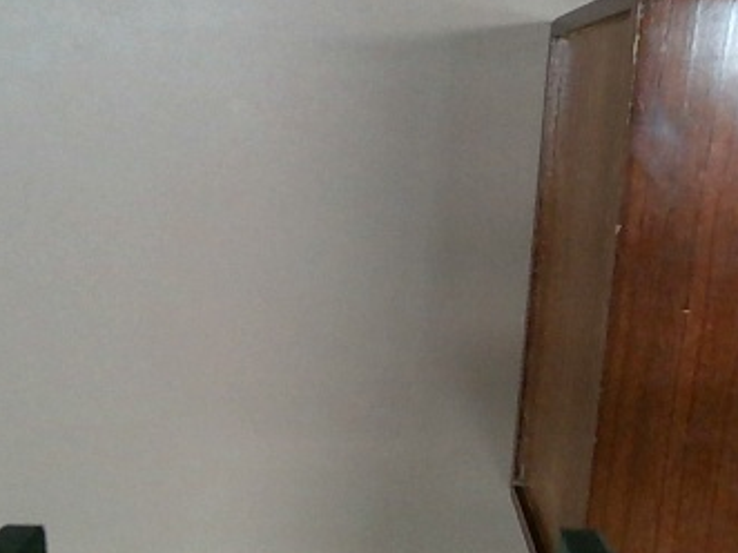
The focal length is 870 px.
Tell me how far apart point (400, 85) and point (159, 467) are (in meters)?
0.340

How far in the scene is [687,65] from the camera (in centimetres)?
39.3

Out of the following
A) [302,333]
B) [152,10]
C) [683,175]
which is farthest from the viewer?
[302,333]

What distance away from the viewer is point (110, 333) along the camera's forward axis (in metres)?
0.644

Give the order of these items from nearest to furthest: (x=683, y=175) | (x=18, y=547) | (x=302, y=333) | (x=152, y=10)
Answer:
1. (x=18, y=547)
2. (x=683, y=175)
3. (x=152, y=10)
4. (x=302, y=333)

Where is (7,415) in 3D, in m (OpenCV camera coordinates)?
(-0.276, 0.106, 0.658)

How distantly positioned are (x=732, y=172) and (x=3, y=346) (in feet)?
1.699

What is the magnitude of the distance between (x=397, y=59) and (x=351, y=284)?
0.164 meters

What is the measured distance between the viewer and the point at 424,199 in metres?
0.620

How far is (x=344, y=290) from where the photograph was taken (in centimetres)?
63.4

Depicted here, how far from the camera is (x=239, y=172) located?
61.8 cm

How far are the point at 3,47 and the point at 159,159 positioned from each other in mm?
135

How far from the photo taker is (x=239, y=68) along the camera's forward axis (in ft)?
1.981

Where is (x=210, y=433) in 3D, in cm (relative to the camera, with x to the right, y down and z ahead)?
(-12.0, 11.9, 65.8)

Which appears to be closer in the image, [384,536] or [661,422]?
[661,422]

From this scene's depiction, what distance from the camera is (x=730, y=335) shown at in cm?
41.8

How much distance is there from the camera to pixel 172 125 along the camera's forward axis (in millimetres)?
613

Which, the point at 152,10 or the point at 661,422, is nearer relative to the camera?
the point at 661,422

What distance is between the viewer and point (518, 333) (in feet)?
2.093

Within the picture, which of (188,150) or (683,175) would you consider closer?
(683,175)

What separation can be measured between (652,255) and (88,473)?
0.463m

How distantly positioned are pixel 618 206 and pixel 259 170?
0.289 metres

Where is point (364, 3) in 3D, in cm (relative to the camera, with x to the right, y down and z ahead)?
(-0.3, -19.0, 59.4)
